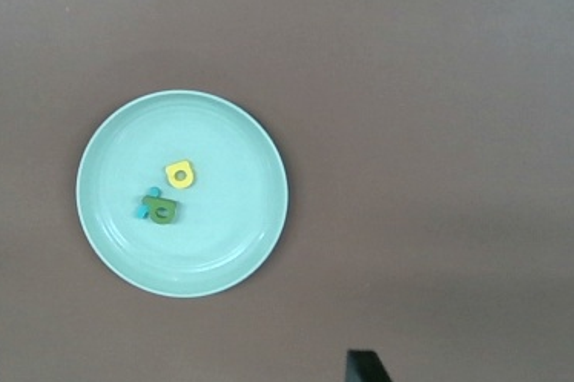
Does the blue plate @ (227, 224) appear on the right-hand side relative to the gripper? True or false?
true
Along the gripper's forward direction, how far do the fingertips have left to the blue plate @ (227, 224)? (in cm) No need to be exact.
41 centimeters or so.
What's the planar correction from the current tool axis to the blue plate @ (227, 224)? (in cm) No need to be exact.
Shift 3 centimeters to the right and 6 centimeters down.
